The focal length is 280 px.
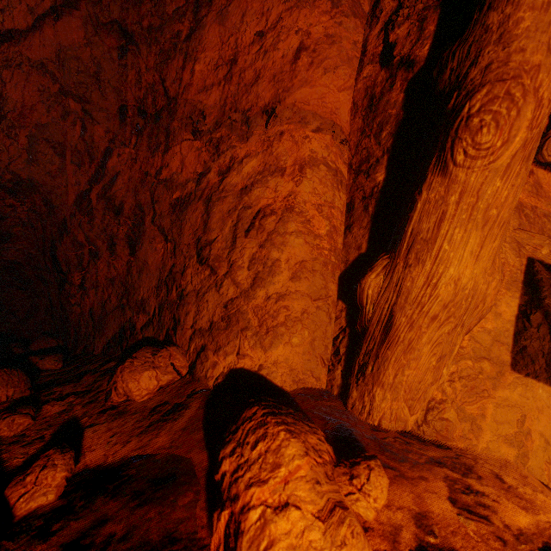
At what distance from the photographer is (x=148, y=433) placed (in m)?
1.05

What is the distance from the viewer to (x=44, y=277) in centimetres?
247

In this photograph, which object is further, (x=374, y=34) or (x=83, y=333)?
(x=83, y=333)

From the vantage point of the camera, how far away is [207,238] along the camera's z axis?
1.48 meters

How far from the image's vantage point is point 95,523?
0.73 m

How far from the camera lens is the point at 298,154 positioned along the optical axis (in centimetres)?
138

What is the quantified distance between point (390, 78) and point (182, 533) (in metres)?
1.85

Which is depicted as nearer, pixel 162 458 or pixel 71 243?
pixel 162 458

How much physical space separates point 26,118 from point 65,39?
70cm

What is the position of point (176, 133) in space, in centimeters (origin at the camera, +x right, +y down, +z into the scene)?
(-63, -91, 176)

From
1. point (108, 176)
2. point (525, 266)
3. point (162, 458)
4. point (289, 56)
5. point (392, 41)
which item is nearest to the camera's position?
point (162, 458)

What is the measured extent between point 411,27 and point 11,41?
2829mm

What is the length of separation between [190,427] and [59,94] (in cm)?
256

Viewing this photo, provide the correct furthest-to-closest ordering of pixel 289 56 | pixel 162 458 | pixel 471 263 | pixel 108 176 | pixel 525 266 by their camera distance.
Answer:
pixel 108 176, pixel 289 56, pixel 525 266, pixel 162 458, pixel 471 263

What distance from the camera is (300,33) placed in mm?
1414

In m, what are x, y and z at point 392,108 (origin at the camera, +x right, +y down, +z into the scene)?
(0.55, -0.79, 1.31)

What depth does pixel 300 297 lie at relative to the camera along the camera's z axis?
1.23 metres

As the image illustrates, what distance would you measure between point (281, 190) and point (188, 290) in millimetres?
711

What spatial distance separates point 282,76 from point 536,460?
194 cm

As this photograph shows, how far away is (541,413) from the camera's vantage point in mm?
967

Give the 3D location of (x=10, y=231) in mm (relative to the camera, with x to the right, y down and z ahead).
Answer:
(-2389, -400, 2486)

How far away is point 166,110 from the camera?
70.1 inches

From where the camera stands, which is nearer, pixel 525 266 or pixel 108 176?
pixel 525 266
